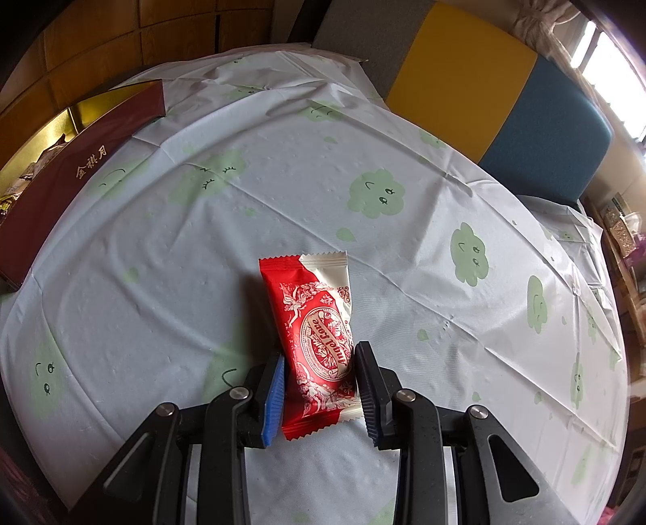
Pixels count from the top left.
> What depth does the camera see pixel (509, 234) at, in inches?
It's about 8.3 in away.
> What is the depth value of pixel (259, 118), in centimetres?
It's 22.0 cm away.
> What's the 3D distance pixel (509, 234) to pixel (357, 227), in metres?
That's roughly 0.189 m.
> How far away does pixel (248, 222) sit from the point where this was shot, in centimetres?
15.1 cm.
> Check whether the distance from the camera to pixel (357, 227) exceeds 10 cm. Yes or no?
yes
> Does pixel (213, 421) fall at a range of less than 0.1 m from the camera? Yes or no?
yes
